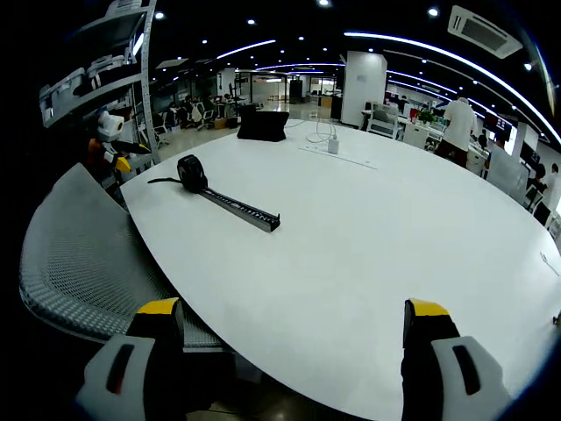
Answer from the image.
Q1. How far from the camera would you say the spot at pixel column 422, row 126 is in metres?
A1. 2.329 meters

Q2. How far from the camera would you say the spot at pixel column 178, row 110 is in metres?
A2. 4.190 meters

Q3. How far from the camera would you say the spot at pixel column 329, row 181 is in metres?
A3. 0.458 meters

Q4. How far from the camera would you say the spot at pixel column 327, row 317 is in metres?
A4. 0.196 meters

Q5. How far from the camera would you say the spot at pixel column 375, row 194 is in metres?
A5. 0.419 meters

Q6. How far from the camera would you say the spot at pixel column 409, row 162 is in metres?
A6. 0.635 meters

Q7. Can you tell how far the spot at pixel column 285, row 183 is from the camera in metres?
A7. 0.446 meters

Q8. Measure the spot at pixel column 329, row 181 to the spot at pixel column 375, row 194, straight line. (Unit: metres)
A8. 0.121 meters

